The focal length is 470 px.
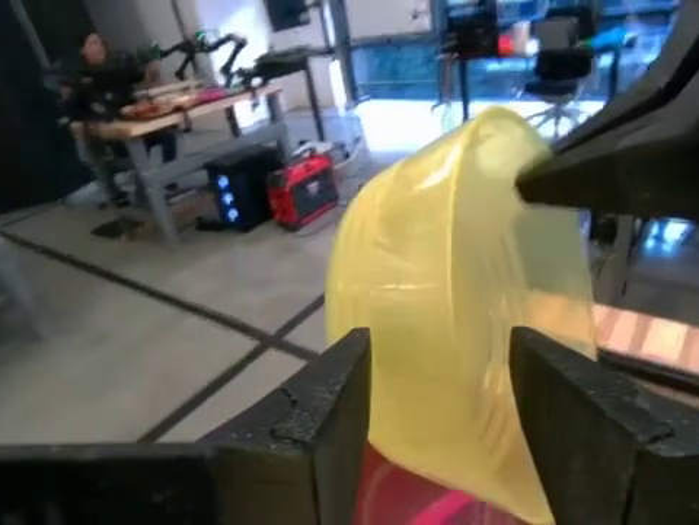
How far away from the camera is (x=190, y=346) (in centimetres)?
237.4

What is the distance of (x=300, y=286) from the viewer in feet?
8.756

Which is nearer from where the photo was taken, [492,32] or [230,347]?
[230,347]

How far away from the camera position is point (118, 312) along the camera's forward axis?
2.810 metres

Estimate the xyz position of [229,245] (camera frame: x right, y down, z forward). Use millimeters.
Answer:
(-819, -115, 3359)

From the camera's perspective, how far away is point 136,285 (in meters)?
3.103

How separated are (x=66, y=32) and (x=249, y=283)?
361.2cm

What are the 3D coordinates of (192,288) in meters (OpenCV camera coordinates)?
(-0.921, 0.152, 2.907)

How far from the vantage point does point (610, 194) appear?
15.5 centimetres

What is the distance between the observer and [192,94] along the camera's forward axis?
3.571 metres

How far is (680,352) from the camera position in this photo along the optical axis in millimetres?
573

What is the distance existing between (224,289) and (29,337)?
1.078 meters

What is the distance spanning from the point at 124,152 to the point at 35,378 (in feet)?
5.657

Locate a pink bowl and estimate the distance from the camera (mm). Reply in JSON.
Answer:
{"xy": [428, 500], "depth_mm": 264}

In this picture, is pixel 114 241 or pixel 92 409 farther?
pixel 114 241

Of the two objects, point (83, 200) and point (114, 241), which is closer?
point (114, 241)

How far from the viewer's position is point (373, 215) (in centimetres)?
13.0

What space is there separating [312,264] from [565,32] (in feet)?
8.999
